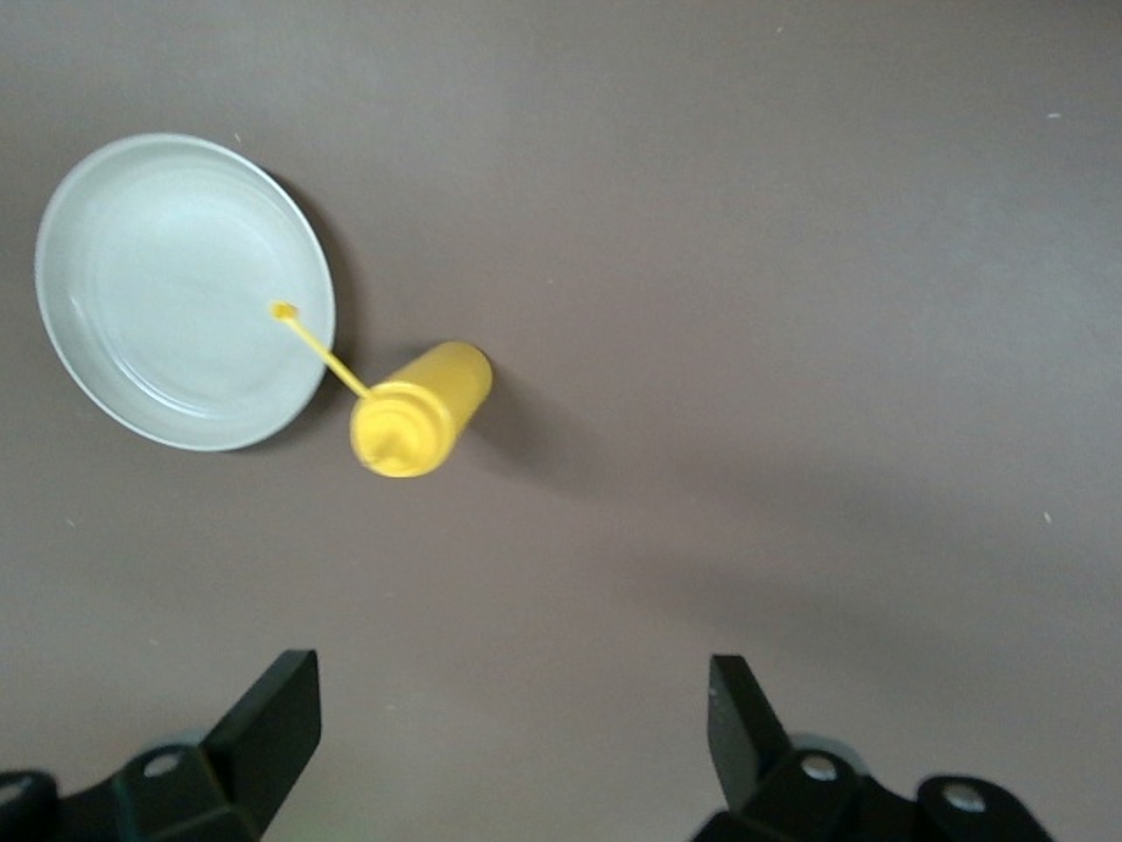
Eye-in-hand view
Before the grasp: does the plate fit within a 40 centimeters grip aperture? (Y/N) Y
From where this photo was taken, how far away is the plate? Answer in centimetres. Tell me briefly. That's 44.4 centimeters.
